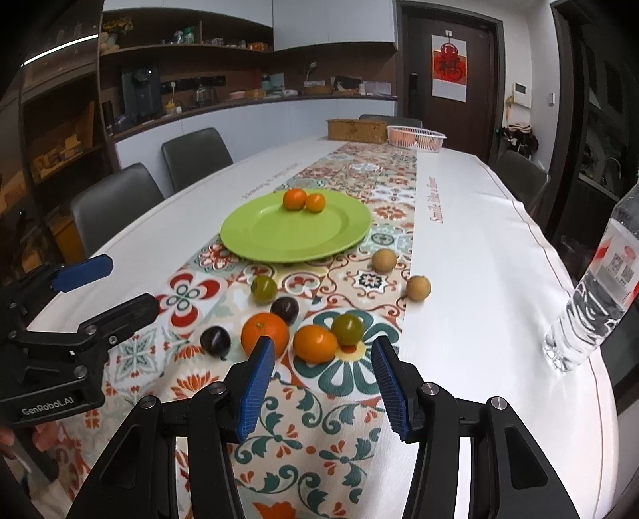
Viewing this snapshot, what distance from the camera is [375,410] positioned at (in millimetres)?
160

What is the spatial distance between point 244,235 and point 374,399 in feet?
0.891

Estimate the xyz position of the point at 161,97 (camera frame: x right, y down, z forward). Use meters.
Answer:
(-1.037, -1.138, 1.007)

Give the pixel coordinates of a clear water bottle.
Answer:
[599,303]

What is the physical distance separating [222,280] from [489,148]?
250.6 cm

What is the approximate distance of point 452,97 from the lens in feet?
5.211

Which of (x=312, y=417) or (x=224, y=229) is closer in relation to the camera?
(x=312, y=417)

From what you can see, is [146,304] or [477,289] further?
[477,289]

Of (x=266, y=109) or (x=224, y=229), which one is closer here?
(x=224, y=229)

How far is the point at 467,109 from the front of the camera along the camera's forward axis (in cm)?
160.5

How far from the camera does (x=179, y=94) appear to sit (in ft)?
3.676

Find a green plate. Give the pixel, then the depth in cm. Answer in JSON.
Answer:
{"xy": [279, 236], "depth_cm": 34.0}

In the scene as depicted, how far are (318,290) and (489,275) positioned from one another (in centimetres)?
22.4

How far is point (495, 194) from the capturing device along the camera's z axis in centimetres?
51.1

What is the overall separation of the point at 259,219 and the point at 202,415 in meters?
0.350

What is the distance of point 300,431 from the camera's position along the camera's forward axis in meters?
0.149

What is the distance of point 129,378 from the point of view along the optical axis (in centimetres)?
17.0

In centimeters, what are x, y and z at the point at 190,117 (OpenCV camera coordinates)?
(-68.4, -80.8, 94.0)

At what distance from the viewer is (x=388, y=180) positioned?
1.748 feet
